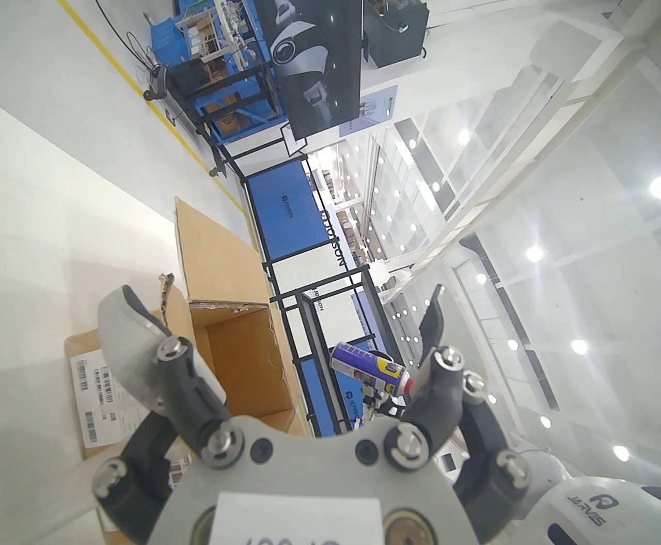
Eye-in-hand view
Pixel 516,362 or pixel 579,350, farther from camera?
pixel 516,362

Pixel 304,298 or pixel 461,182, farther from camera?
pixel 461,182

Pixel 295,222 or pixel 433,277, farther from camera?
pixel 433,277

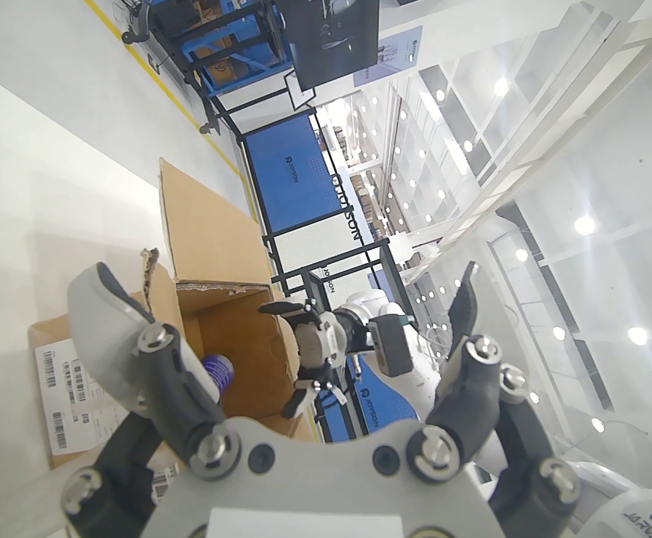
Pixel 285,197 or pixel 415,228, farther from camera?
pixel 415,228

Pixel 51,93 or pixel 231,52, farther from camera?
pixel 231,52

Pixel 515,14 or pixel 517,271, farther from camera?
pixel 517,271

